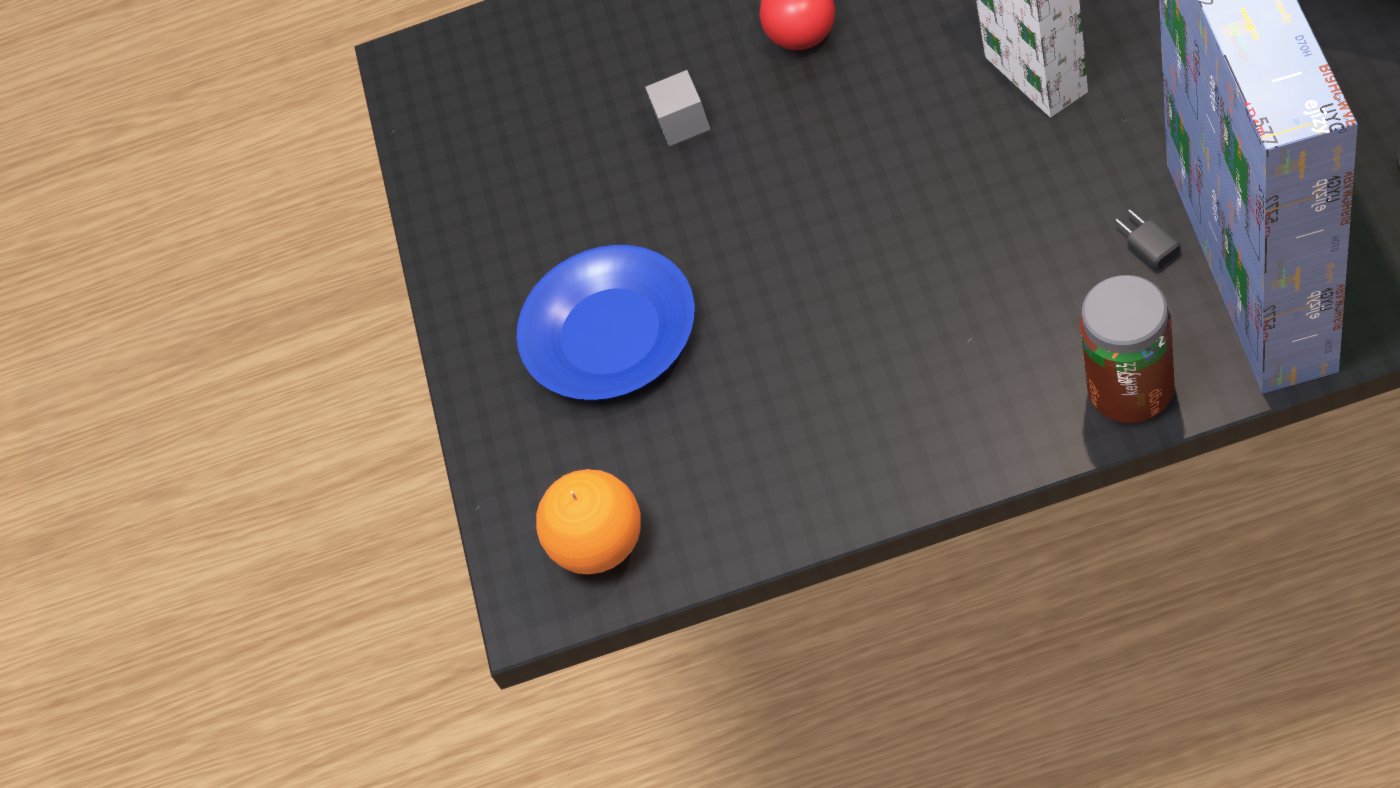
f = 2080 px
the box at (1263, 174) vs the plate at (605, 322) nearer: The box.
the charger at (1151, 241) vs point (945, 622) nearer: The charger at (1151, 241).
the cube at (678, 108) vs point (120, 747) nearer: The cube at (678, 108).
